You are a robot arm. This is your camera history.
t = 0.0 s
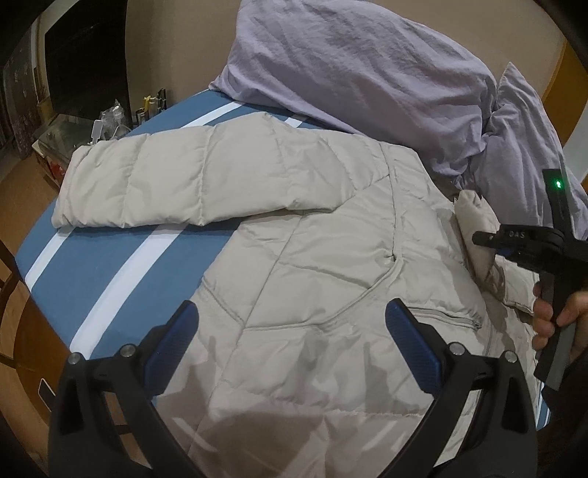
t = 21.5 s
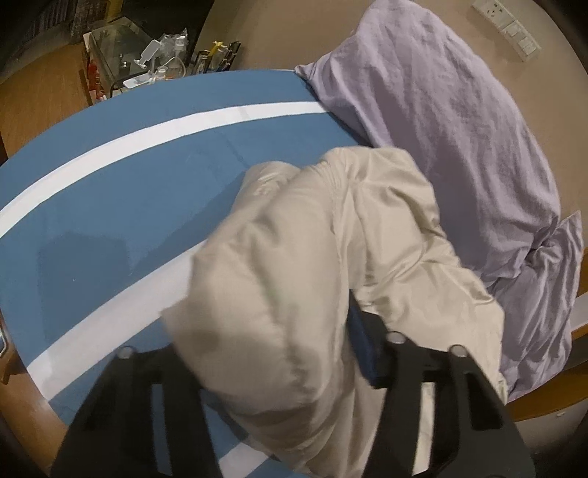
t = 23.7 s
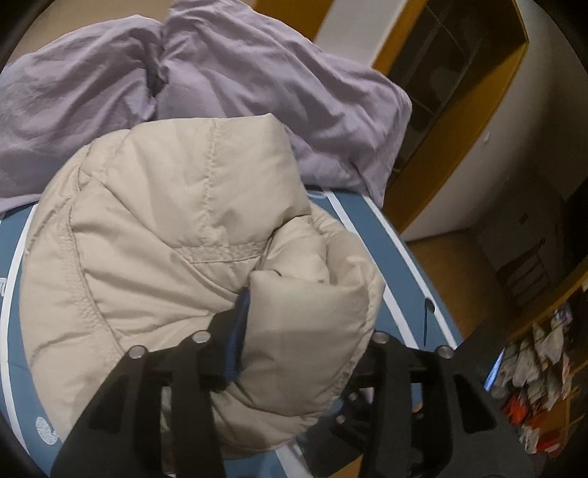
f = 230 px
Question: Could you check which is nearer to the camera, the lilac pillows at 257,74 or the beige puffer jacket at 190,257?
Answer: beige puffer jacket

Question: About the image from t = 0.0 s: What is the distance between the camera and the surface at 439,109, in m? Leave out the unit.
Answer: 0.314

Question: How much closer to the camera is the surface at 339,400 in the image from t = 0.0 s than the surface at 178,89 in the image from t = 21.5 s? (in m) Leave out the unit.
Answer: 0.070

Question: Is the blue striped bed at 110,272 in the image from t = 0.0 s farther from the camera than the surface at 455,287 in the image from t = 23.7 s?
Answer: no

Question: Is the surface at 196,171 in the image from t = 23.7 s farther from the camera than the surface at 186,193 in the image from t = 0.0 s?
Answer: no

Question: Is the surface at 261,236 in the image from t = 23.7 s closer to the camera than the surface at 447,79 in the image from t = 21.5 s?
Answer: yes

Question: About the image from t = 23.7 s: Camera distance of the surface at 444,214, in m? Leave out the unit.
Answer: 1.727

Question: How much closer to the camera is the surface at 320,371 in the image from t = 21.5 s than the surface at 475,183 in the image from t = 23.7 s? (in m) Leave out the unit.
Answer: 1.400

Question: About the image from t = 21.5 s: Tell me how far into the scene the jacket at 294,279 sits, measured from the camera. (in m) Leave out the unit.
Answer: 0.087

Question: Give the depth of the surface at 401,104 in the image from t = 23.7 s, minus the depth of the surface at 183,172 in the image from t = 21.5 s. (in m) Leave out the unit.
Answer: 0.297

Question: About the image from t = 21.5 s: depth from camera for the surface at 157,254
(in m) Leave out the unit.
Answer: 0.134

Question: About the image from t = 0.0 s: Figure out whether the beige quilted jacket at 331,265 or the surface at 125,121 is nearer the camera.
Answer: beige quilted jacket at 331,265

